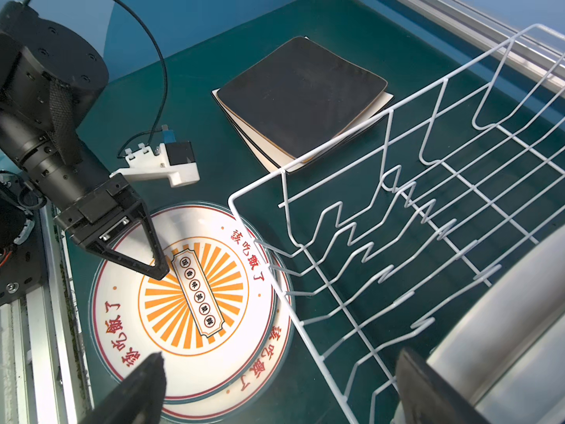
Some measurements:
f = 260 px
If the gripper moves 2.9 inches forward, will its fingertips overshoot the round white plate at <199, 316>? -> no
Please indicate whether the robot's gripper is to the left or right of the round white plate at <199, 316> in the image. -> right
